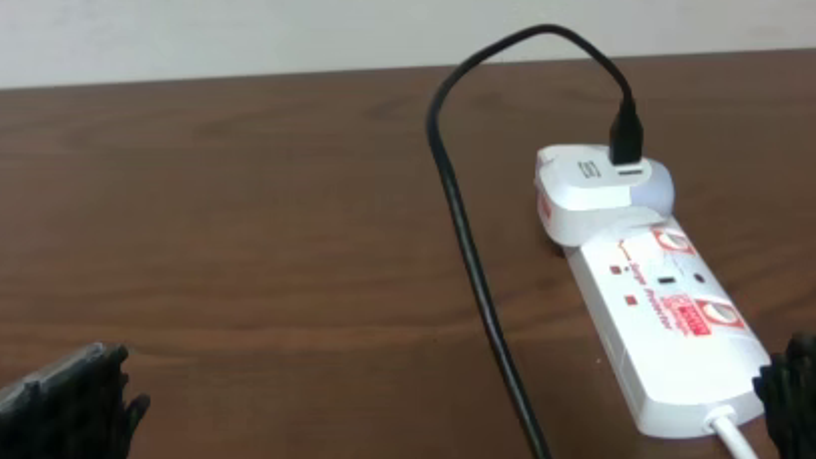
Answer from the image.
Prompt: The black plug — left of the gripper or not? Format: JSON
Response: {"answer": false}

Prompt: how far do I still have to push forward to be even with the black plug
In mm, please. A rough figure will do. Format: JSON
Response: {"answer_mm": 255}

